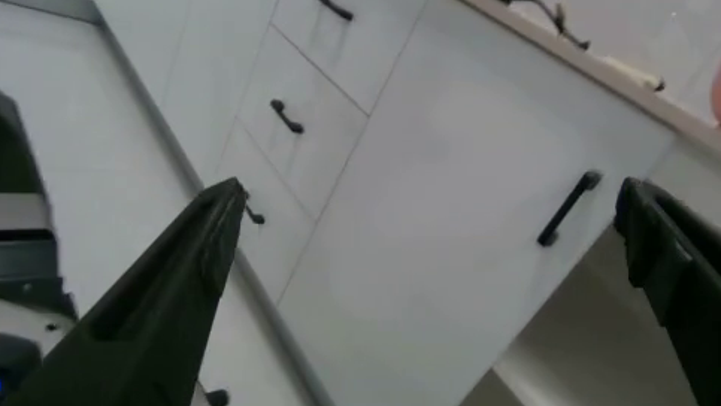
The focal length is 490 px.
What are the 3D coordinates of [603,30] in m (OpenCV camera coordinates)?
(0.562, -0.399, 1.076)

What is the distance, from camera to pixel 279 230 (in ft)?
3.340

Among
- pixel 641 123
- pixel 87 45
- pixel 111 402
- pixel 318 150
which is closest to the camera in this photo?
pixel 111 402

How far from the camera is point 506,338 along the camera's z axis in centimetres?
58.7

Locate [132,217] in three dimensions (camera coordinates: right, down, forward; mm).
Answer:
(-521, 33, 1155)

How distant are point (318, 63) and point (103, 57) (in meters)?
1.134

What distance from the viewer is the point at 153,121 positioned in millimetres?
1476

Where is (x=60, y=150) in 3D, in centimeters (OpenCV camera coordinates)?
(-74.6, -13.2, 126.8)

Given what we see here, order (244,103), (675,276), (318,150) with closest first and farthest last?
(675,276) < (318,150) < (244,103)

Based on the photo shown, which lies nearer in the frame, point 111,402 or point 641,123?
point 111,402

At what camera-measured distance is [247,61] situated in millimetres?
1117

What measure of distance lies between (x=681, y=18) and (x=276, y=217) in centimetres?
93.9

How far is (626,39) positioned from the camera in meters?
1.040

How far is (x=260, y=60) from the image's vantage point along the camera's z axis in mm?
1071

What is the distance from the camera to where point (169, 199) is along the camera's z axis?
123.6cm

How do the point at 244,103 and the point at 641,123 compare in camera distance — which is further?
the point at 244,103

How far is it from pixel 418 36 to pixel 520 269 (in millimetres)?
366

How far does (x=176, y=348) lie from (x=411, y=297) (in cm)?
64.8

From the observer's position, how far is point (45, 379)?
70 mm

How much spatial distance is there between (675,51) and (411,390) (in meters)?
0.871

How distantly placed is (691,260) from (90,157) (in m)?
1.411

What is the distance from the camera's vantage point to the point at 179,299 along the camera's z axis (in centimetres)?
8.9

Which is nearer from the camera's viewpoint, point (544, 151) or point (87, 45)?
point (544, 151)
